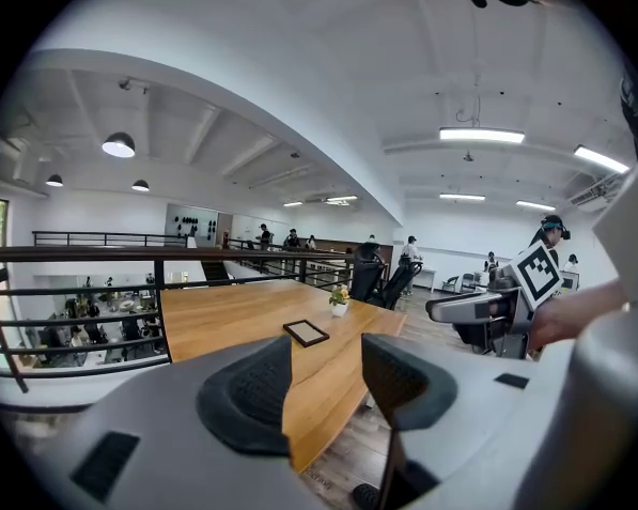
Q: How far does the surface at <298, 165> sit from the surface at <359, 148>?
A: 2.53 m
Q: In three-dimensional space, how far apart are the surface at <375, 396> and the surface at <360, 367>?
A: 0.42 m
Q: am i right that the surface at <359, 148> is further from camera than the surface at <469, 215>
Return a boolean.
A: False
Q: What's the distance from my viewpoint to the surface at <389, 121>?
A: 2.31 m
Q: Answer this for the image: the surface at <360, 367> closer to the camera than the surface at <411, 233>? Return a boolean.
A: True
